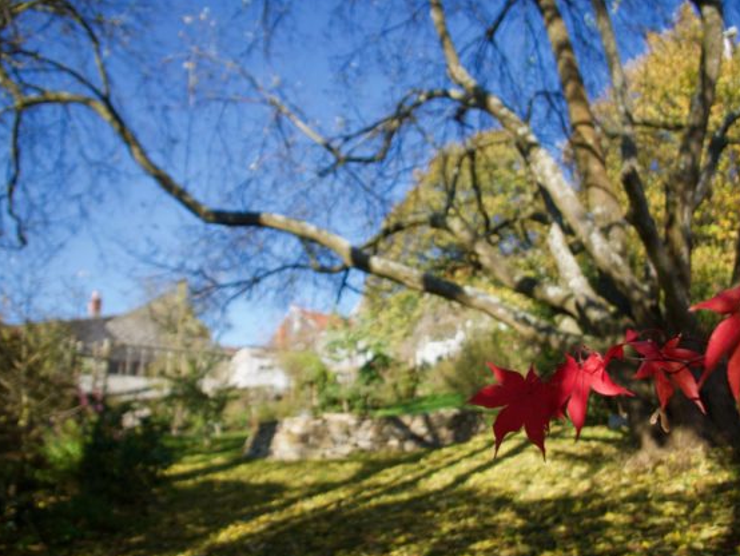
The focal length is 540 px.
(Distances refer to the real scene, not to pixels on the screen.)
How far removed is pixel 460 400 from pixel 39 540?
32.0 feet

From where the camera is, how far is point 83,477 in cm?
647

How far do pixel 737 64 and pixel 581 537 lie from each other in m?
10.5

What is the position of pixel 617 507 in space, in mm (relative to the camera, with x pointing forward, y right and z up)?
(3830, 1791, -1654)

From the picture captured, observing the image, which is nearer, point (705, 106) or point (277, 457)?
point (705, 106)

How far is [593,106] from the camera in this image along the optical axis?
23.8 ft

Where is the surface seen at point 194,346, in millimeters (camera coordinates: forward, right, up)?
(15204, -4822, -1905)

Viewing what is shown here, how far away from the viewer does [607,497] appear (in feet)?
13.5

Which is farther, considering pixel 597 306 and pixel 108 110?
pixel 108 110

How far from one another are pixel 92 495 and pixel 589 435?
5.96 meters

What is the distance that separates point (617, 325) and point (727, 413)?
1.12 m

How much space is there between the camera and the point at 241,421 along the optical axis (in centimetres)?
1707

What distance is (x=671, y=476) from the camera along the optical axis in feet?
13.5

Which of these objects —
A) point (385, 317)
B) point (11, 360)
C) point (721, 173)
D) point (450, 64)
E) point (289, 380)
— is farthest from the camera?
point (289, 380)

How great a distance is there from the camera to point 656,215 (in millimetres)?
10586

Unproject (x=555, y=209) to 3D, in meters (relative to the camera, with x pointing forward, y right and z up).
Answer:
(5.89, 2.03, 0.75)

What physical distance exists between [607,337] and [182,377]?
1066 centimetres

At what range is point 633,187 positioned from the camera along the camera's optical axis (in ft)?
11.8

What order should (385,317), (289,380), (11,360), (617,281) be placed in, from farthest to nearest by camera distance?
(289,380) > (385,317) > (11,360) > (617,281)

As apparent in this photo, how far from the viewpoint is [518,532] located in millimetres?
3774

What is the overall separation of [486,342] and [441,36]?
27.7 ft

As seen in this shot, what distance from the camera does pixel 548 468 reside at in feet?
18.1
